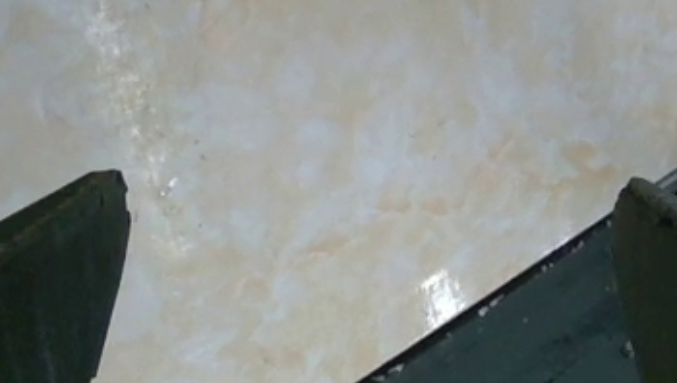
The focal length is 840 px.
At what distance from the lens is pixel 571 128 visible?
1.375ft

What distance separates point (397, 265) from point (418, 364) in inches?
1.93

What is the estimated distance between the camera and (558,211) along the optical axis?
42.6cm

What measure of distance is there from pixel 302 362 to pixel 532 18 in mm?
186

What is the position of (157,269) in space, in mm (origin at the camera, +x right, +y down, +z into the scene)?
(-62, 26, 292)

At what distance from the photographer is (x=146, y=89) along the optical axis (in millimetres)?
274

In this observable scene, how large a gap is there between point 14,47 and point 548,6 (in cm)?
24.7

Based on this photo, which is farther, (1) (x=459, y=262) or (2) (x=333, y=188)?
(1) (x=459, y=262)

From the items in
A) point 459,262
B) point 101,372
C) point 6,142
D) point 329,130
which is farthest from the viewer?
point 459,262

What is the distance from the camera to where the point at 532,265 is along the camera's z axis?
0.422 meters

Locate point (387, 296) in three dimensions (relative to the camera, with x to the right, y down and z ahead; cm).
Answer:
(2.1, 4.4, 36.3)

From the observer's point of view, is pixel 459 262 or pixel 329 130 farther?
pixel 459 262

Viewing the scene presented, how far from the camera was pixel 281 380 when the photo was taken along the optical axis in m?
0.337

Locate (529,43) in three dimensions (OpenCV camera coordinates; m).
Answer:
(0.090, -0.070, 0.386)

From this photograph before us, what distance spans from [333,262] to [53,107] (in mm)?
131

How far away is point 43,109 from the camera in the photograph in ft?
0.835

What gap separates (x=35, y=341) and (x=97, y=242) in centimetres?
2.7

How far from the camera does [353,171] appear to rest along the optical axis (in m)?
0.336

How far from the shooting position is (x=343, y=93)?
324 millimetres

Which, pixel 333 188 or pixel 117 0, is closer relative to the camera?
pixel 117 0

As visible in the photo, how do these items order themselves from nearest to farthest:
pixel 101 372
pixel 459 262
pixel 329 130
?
pixel 101 372 < pixel 329 130 < pixel 459 262

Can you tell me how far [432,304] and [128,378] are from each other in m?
0.143

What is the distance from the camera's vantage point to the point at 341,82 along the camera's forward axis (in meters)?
0.323
